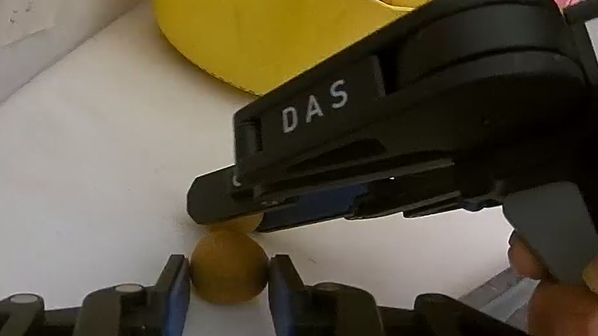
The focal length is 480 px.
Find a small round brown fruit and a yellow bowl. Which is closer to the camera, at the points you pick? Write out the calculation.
Small round brown fruit: at (229, 263), depth ≈ 15.9 cm
Yellow bowl: at (237, 5), depth ≈ 24.7 cm
Comparison: 15.9 < 24.7
Closer to the camera: small round brown fruit
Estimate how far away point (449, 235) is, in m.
0.262
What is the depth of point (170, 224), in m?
0.190
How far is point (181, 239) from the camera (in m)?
0.186
